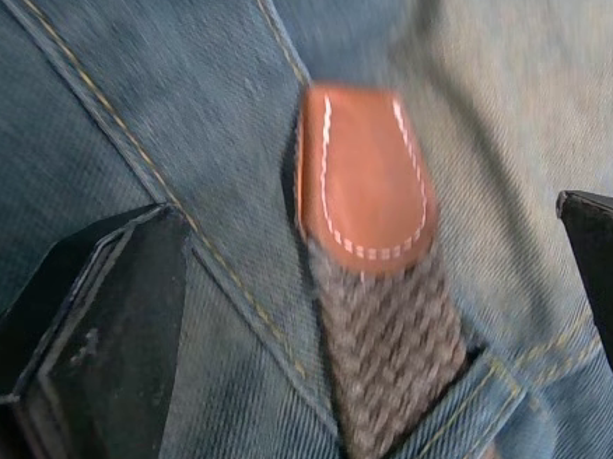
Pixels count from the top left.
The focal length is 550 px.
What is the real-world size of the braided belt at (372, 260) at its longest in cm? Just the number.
7
